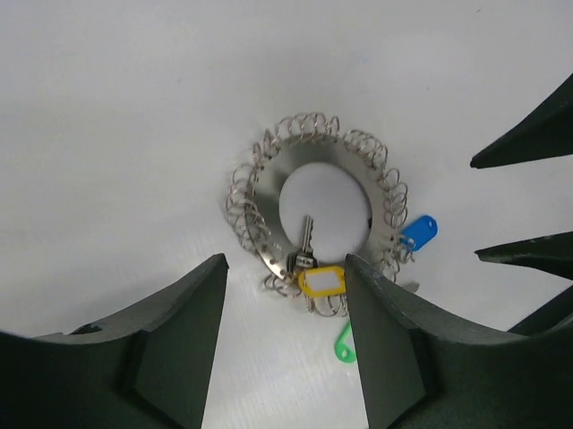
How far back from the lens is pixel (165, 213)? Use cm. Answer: 25.2 cm.
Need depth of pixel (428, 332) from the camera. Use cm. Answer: 6.8 cm.
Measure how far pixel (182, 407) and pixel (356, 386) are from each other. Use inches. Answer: 8.8 in.
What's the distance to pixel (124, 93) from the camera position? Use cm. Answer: 25.8 cm.
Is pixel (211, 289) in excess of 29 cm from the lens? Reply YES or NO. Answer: NO.
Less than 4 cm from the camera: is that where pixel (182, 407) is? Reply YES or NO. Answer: NO.
